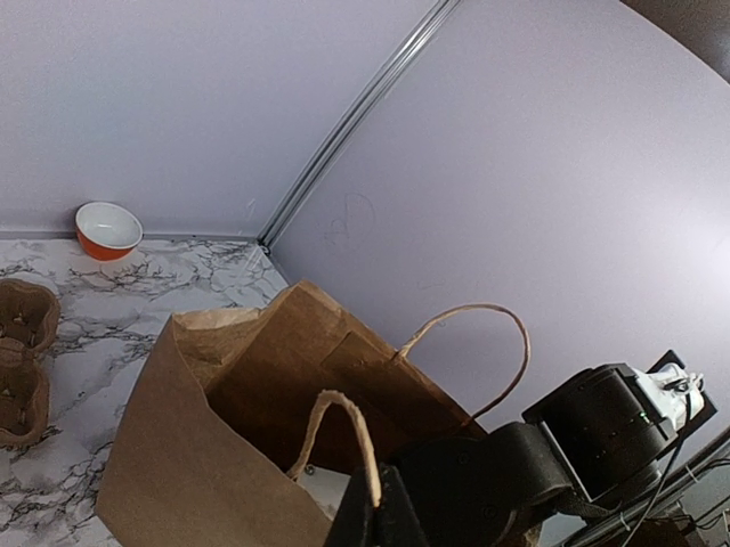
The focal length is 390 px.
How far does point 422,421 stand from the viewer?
0.283 metres

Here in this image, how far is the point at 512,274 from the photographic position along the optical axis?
26.70 inches

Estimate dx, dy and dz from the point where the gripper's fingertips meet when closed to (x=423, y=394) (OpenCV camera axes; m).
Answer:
(0.037, 0.032, 0.185)

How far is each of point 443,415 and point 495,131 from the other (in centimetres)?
58.7

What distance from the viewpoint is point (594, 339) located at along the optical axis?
0.607 metres

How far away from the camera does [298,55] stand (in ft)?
1.980

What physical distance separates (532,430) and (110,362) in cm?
48.7

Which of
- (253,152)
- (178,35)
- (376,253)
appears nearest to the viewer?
(178,35)

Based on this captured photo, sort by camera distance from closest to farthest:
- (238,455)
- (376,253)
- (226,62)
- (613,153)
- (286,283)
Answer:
1. (238,455)
2. (226,62)
3. (613,153)
4. (376,253)
5. (286,283)

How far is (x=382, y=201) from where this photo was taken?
0.801 metres

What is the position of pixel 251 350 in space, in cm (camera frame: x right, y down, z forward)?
(-9.1, 5.2, 27.7)

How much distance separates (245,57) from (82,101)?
270 millimetres

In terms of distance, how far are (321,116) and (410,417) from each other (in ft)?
2.222

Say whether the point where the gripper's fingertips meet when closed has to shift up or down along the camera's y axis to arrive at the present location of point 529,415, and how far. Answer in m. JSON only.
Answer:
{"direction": "down", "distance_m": 0.030}

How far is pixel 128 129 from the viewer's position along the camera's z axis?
1.579 ft

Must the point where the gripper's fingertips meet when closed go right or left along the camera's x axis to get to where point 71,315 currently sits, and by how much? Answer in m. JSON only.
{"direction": "left", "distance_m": 0.411}

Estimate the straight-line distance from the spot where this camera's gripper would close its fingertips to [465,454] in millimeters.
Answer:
74

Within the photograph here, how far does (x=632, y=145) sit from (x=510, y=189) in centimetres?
25.2

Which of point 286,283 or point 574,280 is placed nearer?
point 574,280

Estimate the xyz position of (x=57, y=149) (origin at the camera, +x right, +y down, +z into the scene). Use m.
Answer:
(-0.458, -0.191, 0.410)

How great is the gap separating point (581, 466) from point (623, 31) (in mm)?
782

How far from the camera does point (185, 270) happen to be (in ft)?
2.120

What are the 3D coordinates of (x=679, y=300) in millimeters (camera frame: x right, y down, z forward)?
(538, 34, 527)

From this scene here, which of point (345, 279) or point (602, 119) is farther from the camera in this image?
point (345, 279)

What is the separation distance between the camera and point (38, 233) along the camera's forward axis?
45.0 centimetres

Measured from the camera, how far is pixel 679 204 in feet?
1.703

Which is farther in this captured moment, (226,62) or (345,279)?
(345,279)
